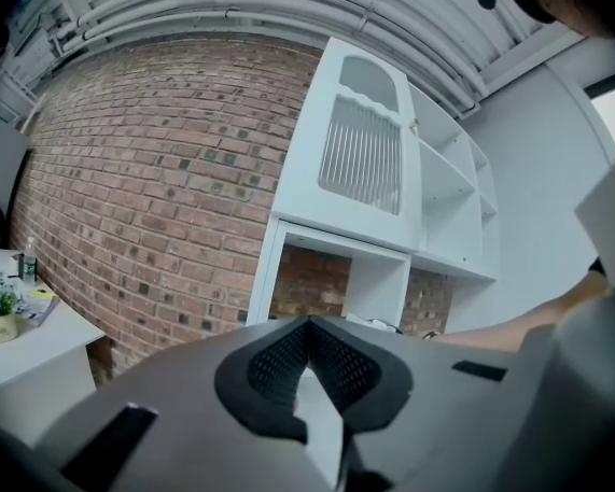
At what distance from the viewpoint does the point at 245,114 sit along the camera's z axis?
52.8cm

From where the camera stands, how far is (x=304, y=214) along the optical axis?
24.2cm

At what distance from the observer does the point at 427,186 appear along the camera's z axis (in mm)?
534

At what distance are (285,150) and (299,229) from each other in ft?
1.541

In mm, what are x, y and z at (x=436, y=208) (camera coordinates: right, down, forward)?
(588, -166, 613)

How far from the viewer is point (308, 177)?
0.808ft

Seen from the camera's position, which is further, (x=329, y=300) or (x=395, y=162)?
(x=329, y=300)

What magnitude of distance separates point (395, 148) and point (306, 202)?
0.266 m

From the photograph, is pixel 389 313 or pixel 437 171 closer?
pixel 389 313

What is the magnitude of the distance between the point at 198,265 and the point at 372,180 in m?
0.557

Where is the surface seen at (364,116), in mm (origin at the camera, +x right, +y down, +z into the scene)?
(128, -289, 292)

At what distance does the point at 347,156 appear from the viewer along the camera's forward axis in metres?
0.275

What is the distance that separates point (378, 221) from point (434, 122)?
0.695 m

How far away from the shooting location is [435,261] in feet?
1.143

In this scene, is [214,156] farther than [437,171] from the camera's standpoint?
Yes

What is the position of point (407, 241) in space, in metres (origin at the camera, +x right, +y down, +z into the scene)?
(0.199, -0.007, 0.293)

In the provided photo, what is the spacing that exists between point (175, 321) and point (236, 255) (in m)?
0.331

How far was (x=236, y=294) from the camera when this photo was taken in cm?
51.0

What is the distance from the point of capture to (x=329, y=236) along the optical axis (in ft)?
0.880

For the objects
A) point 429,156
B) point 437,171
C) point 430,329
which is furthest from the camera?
point 430,329

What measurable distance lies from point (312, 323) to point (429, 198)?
0.791 m

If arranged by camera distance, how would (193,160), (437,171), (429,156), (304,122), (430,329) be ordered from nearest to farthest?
(304,122)
(429,156)
(437,171)
(193,160)
(430,329)

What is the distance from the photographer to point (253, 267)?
0.528m
